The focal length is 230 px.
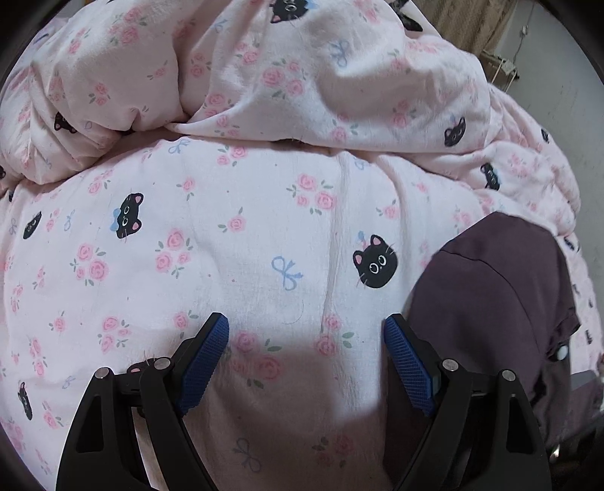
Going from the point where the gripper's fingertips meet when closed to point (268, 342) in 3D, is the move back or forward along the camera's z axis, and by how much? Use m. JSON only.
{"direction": "back", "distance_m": 0.026}

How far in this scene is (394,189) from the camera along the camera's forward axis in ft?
0.471

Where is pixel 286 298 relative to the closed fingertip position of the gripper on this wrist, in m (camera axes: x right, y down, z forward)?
(-0.008, -0.013, -0.015)

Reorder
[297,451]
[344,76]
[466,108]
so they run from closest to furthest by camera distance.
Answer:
[297,451] < [344,76] < [466,108]

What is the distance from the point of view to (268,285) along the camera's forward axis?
0.383 ft

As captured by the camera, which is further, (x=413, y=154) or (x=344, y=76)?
(x=413, y=154)

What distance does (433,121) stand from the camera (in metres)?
0.134

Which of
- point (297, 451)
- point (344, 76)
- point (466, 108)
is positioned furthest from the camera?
point (466, 108)

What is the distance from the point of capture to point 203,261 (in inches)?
4.69

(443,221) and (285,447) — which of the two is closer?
(285,447)

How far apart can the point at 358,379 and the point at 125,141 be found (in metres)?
0.251

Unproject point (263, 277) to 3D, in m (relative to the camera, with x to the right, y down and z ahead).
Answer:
(-0.020, 0.011, 0.118)

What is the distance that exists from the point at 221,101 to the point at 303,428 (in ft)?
0.638

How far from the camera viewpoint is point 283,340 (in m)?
0.106

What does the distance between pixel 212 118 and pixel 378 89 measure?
0.365 feet

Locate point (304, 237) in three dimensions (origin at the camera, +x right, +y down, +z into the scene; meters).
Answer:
(0.001, -0.010, 0.127)

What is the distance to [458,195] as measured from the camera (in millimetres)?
156

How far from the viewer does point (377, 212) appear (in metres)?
0.136

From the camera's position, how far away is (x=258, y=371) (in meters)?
0.096

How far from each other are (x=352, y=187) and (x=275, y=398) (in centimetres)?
12.6

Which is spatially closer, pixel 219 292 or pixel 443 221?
pixel 219 292

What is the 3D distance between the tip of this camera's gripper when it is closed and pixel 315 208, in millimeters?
63

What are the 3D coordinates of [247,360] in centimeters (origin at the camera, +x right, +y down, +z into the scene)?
(-2.6, 4.9, 9.9)

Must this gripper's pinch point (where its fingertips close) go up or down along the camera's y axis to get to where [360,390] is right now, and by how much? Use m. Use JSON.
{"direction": "down", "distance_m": 0.031}

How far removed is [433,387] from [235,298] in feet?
0.316

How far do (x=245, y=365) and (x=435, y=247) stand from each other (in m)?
0.135

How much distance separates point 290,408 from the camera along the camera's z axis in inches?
3.47
